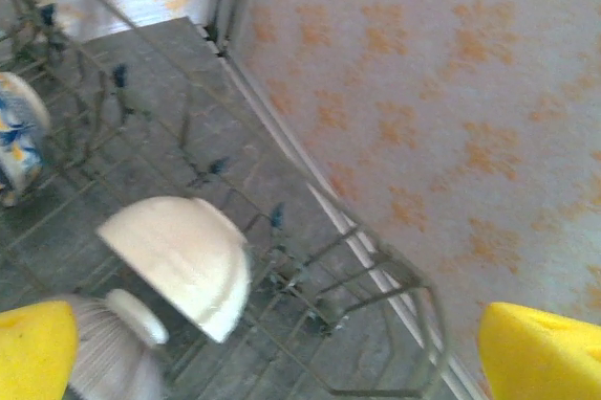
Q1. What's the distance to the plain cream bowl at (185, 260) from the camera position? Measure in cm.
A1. 24.3 centimetres

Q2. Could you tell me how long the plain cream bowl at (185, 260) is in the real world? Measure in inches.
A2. 3.9 inches

